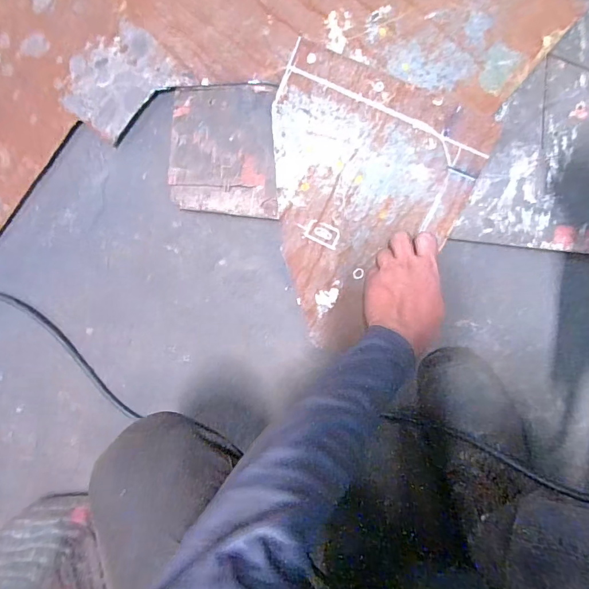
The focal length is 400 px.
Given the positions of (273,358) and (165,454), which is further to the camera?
(273,358)

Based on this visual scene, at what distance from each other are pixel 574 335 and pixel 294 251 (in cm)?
38.0

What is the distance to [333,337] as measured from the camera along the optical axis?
1.776ft

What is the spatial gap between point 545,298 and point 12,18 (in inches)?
31.63

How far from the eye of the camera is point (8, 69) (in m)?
0.56

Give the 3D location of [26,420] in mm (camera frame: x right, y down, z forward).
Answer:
(-415, 195, 622)

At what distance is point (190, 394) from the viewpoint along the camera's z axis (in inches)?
22.85

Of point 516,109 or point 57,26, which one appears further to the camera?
point 57,26

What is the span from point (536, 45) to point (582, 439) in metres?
0.50

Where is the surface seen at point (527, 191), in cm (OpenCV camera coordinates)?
(28.9, -12.7, 49.7)

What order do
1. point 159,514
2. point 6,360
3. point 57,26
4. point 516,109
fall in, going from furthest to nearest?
point 6,360, point 57,26, point 516,109, point 159,514

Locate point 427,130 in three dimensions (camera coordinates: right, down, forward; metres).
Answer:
(0.164, -0.202, 0.496)

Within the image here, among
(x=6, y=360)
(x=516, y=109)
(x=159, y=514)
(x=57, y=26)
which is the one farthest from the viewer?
(x=6, y=360)

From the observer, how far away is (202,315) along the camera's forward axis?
0.58 meters

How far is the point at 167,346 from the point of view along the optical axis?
586 millimetres

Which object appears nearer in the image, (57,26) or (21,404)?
(57,26)

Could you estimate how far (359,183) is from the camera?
0.51m

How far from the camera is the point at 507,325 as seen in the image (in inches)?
20.88

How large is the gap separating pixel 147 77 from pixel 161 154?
9.9cm

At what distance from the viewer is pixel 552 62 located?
48.0 centimetres

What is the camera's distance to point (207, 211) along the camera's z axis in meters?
0.55

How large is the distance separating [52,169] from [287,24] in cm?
37.5

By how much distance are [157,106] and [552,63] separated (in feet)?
1.62
